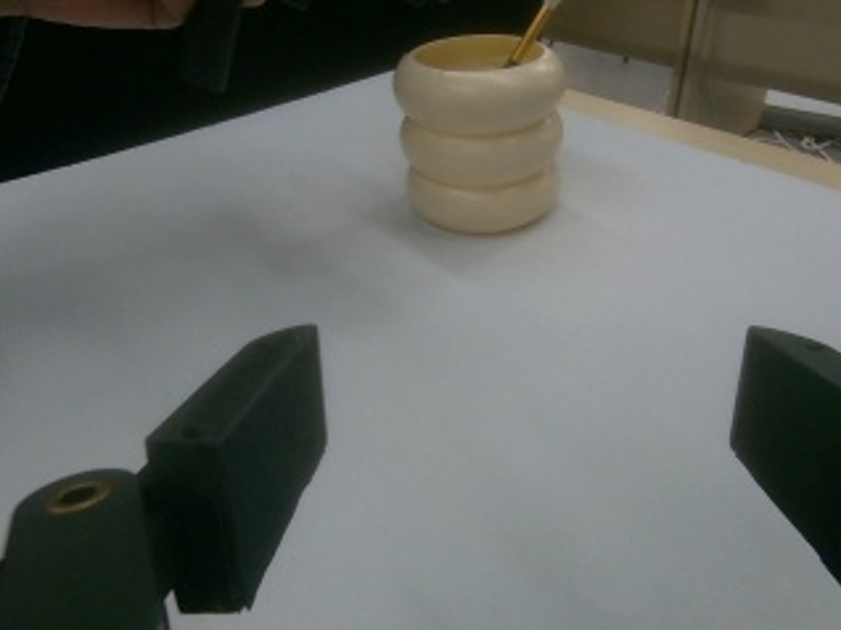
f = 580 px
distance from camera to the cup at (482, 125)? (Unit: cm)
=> 31.7 cm.
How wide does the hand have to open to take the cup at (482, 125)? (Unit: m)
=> 0.098 m.
